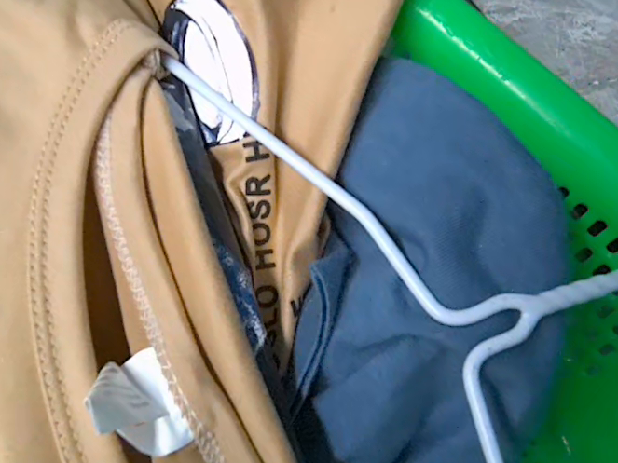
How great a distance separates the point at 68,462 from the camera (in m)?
0.142

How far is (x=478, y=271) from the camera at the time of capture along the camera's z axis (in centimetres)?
17.9

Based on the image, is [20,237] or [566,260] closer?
[20,237]

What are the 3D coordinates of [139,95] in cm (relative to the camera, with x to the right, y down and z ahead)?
(-5.0, -3.7, 17.9)

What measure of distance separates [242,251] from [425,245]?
0.052 metres

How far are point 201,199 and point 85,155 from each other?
1.35 inches

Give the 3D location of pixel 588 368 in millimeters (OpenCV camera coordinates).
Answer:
(100, 47, 240)

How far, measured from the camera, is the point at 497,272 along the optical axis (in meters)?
0.180

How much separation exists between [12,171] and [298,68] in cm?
9.0

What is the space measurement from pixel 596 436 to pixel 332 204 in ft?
0.443

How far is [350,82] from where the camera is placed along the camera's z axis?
192 millimetres

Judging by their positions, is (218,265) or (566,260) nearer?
(218,265)

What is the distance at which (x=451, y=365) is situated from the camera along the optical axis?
178 mm

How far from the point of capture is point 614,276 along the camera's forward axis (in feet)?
0.594

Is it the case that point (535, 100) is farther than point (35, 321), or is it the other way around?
point (535, 100)

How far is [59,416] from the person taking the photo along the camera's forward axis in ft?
0.475

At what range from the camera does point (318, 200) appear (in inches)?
7.39

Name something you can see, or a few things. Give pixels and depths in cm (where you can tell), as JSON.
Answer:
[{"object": "white hanger", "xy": [538, 305]}, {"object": "medium blue t-shirt", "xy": [426, 234], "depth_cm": 18.0}]
